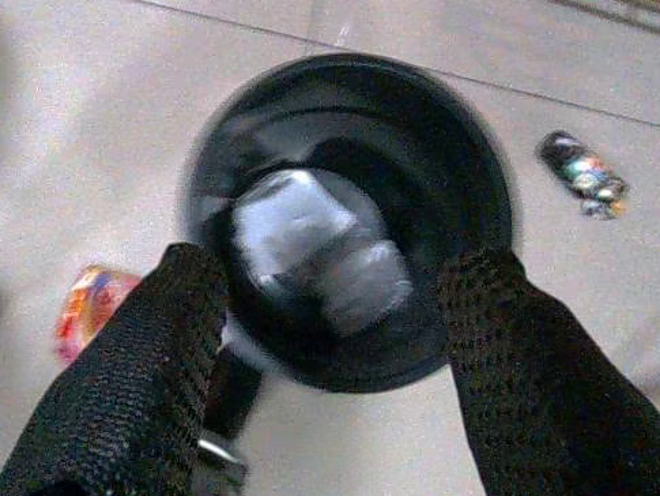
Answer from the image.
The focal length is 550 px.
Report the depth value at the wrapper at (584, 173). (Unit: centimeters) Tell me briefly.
About 69.0 centimeters from the camera.
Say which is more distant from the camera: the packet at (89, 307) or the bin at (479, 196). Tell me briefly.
Farther: the packet
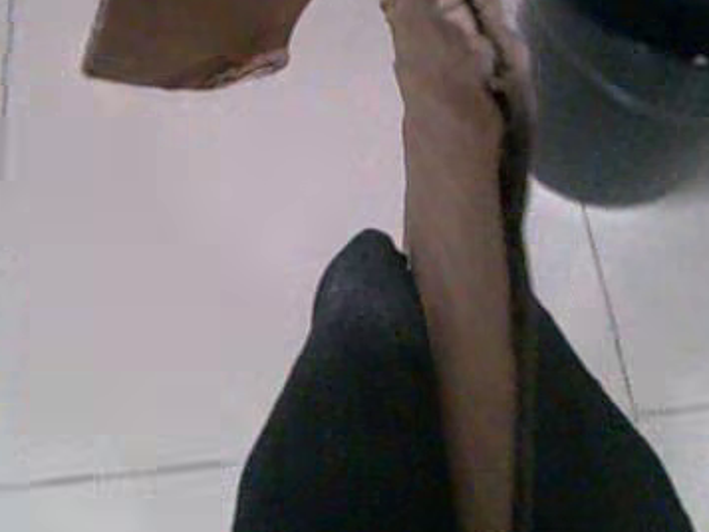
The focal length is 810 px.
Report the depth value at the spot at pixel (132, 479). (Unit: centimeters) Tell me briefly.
About 67.9 centimeters from the camera.
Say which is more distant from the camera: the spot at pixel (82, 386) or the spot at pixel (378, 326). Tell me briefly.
Farther: the spot at pixel (82, 386)
